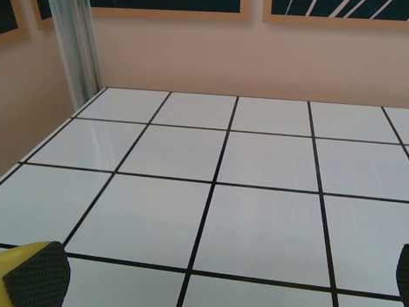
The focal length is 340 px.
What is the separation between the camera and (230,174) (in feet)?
1.11

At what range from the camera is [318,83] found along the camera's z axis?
1.550 feet

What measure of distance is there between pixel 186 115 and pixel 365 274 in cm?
28.3

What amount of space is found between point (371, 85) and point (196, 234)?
1.114ft

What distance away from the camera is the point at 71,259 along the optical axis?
0.855ft

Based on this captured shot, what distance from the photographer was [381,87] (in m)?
0.46

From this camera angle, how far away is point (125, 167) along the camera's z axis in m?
0.35

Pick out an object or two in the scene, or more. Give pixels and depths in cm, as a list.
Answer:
- aluminium post (69, 11): 46.2 cm

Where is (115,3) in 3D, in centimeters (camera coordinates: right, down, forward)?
(-12.4, -20.9, 47.4)

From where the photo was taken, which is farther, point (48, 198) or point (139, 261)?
point (48, 198)

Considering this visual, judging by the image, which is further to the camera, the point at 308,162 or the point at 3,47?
the point at 3,47

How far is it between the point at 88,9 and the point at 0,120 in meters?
0.20

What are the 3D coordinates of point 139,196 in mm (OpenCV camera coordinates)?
(-58, 38, 316)

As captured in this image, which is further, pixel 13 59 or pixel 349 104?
pixel 349 104

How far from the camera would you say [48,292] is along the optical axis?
9.0 centimetres

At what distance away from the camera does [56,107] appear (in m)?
0.48

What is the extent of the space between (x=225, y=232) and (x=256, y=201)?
0.151 ft

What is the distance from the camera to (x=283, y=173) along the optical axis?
1.108 ft
